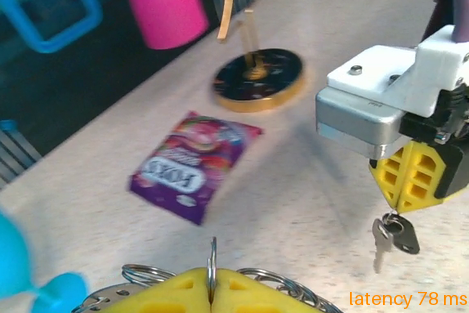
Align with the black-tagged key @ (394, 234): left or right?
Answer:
right
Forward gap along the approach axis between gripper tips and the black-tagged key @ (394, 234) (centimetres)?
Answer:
~12.0 centimeters
